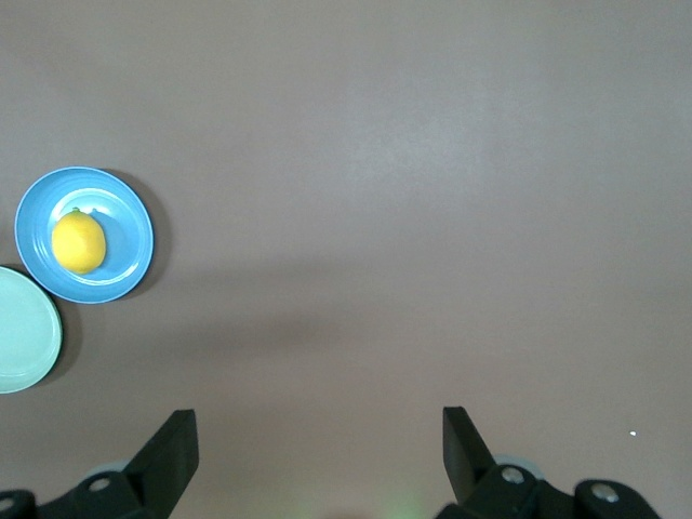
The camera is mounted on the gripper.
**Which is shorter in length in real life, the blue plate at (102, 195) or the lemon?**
The lemon

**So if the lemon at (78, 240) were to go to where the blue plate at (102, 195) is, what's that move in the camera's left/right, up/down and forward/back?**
Right by 1.0 cm / up by 6.8 cm / forward by 3.8 cm

